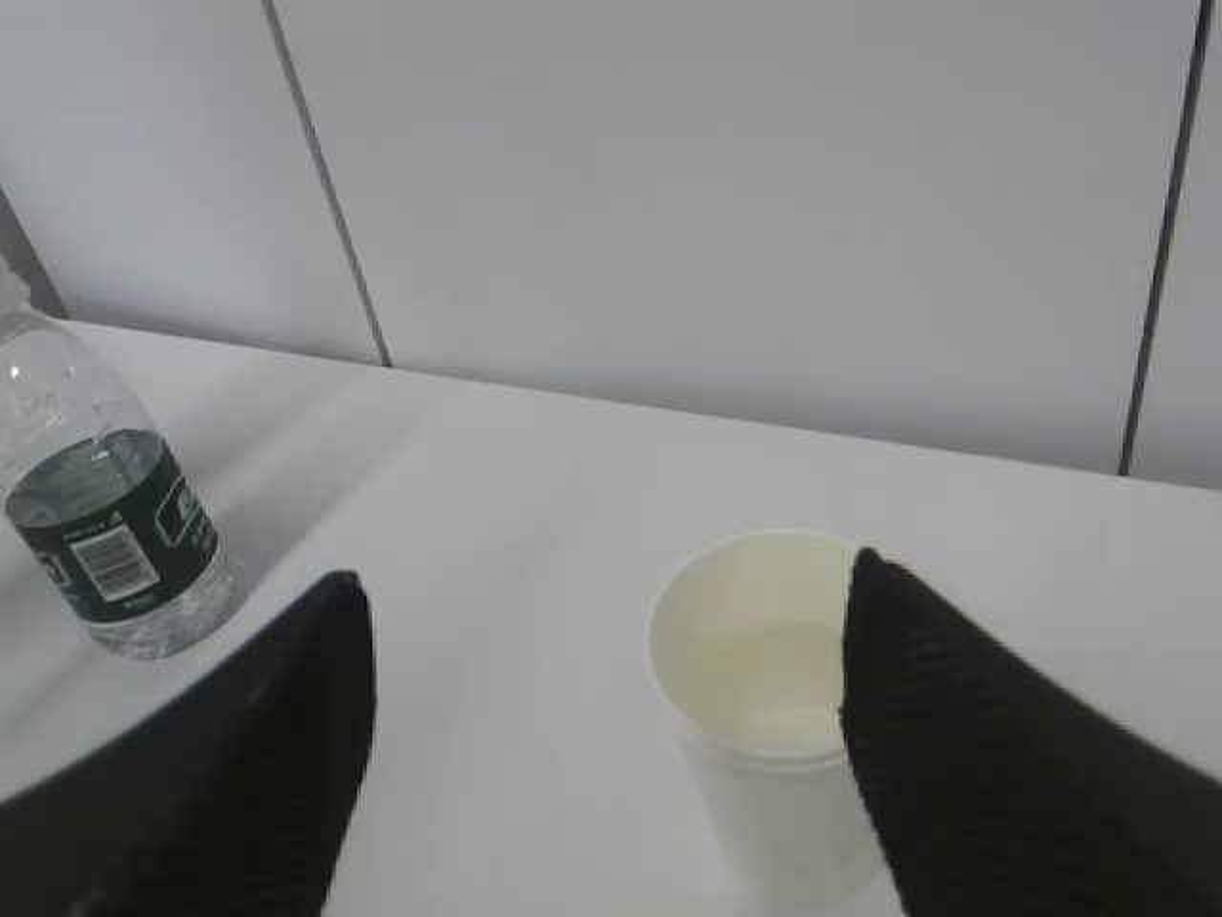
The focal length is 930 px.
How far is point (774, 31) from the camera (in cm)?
36.6
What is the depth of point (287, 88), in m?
0.491
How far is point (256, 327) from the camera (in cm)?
63.0
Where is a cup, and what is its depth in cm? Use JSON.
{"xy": [749, 621], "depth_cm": 28.9}
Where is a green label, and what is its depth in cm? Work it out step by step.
Location: (128, 554)
Opposite edges: (67, 449), (165, 602)
Apparent size = √((165 - 67)² + (602 - 449)²) = 182 px
Actual size ≈ 7.6 cm
Depth = focal length × actual size / apparent size = 930 × 7.6 / 182 = 38.8 cm
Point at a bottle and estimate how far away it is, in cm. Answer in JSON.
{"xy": [100, 501], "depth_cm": 36.1}
